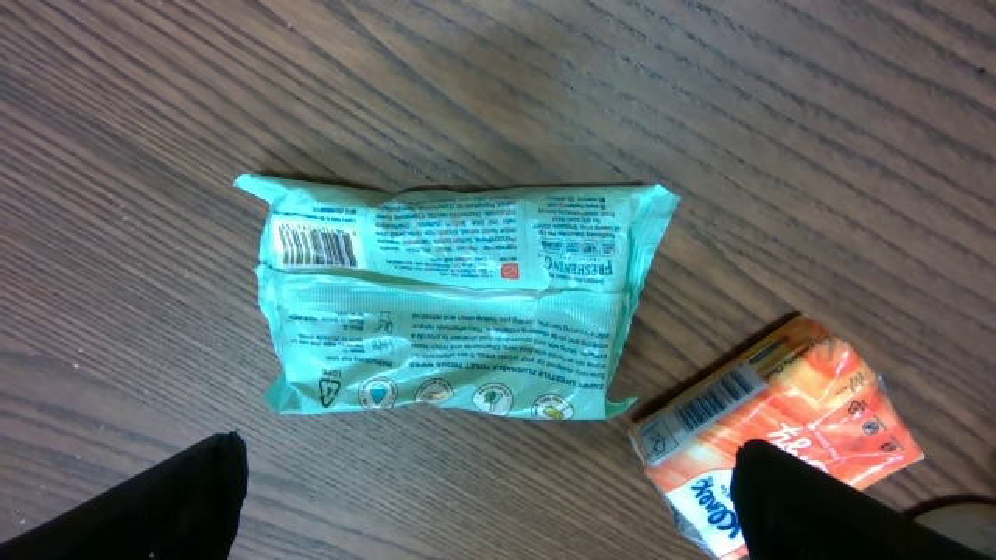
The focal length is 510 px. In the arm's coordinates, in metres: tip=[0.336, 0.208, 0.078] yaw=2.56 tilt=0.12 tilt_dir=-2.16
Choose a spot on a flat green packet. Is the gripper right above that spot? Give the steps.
Flat green packet: pixel (452, 304)
Spot straight below the gripper: (494, 330)
Error right in the picture ≈ -0.013 m
Error up in the picture ≈ 0.008 m
Picture right, in the arm's axes = (cos(yaw), sin(yaw)) = (cos(2.56), sin(2.56)) = (-0.836, 0.549)
Picture up, in the arm's axes = (-sin(yaw), cos(yaw)) = (-0.549, -0.836)
Move = error right * picture right + error up * picture up = -0.013 * (-0.836, 0.549) + 0.008 * (-0.549, -0.836) = (0.006, -0.014) m
New position = tip + move = (0.336, 0.208) + (0.006, -0.014) = (0.342, 0.194) m
Length of the move = sqrt(0.006^2 + (-0.014)^2) = 0.015 m
Lined up (within 0.02 m)? 0.015 < 0.02, so yes
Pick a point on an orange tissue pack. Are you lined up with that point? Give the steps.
Orange tissue pack: pixel (780, 428)
Spot straight below the gripper: (494, 330)
Error right in the picture ≈ 0.091 m
Error up in the picture ≈ -0.031 m
Picture right, in the arm's axes = (cos(yaw), sin(yaw)) = (cos(2.56), sin(2.56)) = (-0.836, 0.549)
Picture up, in the arm's axes = (-sin(yaw), cos(yaw)) = (-0.549, -0.836)
Move = error right * picture right + error up * picture up = 0.091 * (-0.836, 0.549) + (-0.031) * (-0.549, -0.836) = (-0.059, 0.076) m
New position = tip + move = (0.336, 0.208) + (-0.059, 0.076) = (0.277, 0.284) m
Length of the move = sqrt((-0.059)^2 + 0.076^2) = 0.096 m
Lined up (within 0.02 m)? 0.096 >= 0.02, so no
